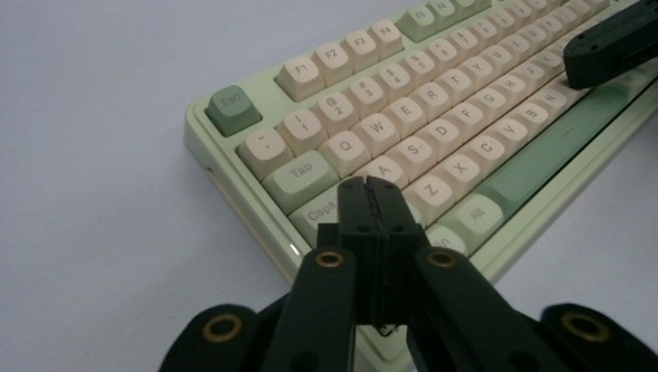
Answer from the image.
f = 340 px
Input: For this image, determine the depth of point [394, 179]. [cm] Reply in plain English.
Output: 13.9 cm, roughly.
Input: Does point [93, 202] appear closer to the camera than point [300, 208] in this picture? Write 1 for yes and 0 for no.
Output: 0
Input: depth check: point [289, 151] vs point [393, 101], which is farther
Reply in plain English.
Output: That would be point [393, 101].
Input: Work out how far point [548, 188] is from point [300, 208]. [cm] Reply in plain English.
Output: Estimated: 11.1 cm.
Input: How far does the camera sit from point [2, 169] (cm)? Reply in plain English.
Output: 16.6 cm from the camera.
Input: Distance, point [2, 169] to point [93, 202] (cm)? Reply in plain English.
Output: Around 5.3 cm, point to point.
